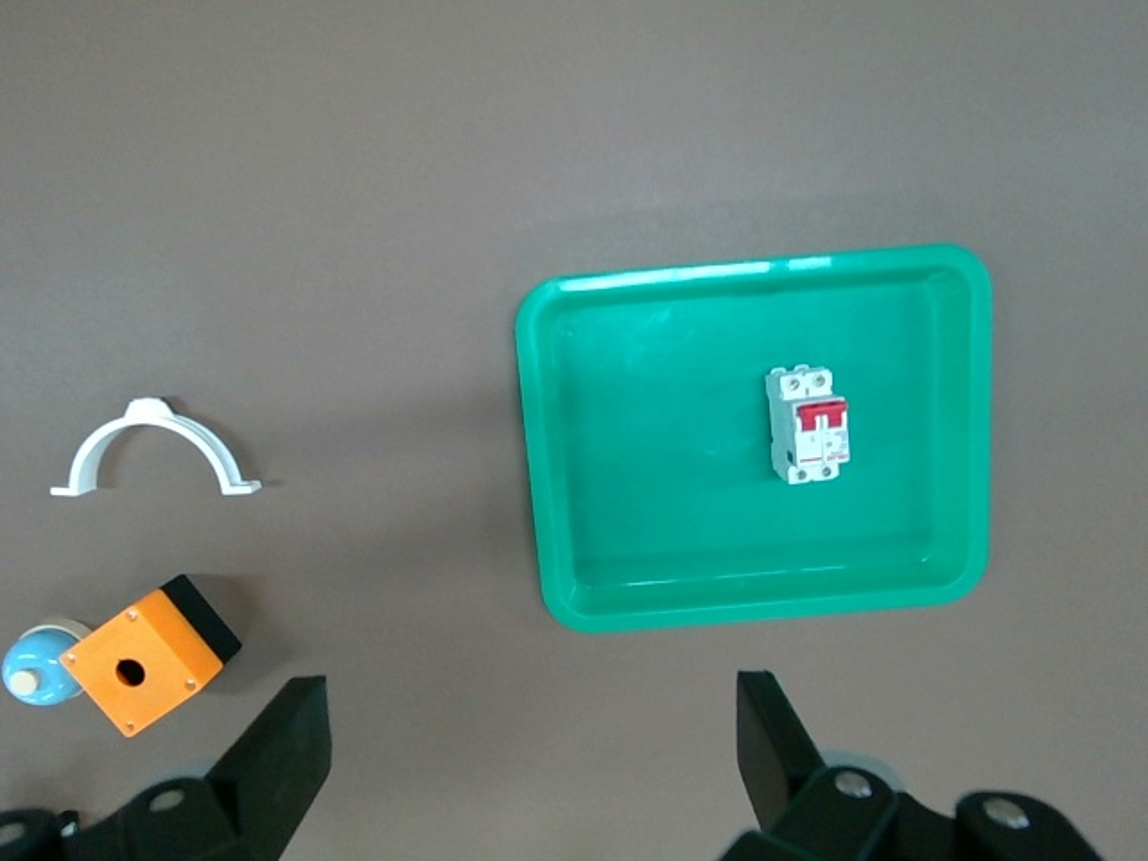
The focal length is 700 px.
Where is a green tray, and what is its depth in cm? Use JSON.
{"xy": [574, 592], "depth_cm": 53.1}
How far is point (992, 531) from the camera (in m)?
0.54
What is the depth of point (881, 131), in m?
0.48
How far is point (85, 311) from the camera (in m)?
0.51
